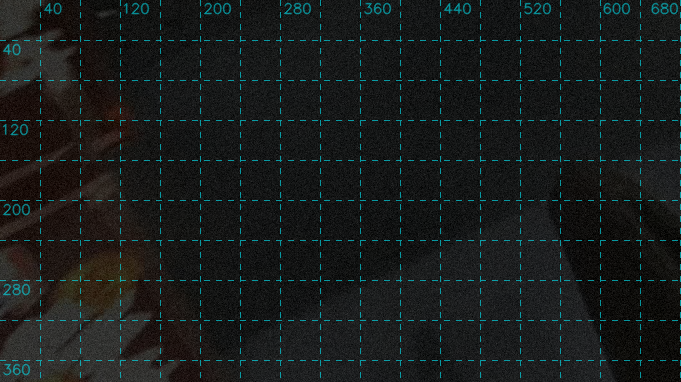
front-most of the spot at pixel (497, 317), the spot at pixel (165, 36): The spot at pixel (497, 317)
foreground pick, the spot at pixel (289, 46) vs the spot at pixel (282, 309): The spot at pixel (282, 309)
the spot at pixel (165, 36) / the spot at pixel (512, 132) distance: 17 centimetres
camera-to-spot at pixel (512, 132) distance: 36 centimetres
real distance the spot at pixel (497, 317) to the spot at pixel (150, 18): 21 centimetres
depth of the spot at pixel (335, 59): 40 centimetres
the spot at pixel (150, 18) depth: 40 centimetres
